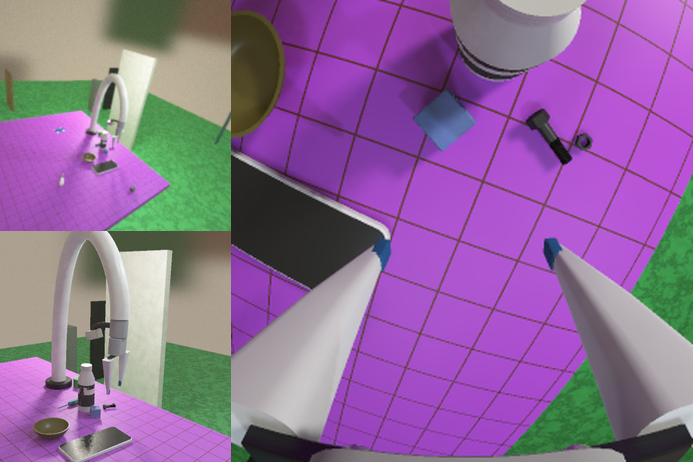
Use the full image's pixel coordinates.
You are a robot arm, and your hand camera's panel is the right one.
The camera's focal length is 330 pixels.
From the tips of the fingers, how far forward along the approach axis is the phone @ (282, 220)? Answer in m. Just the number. 0.07
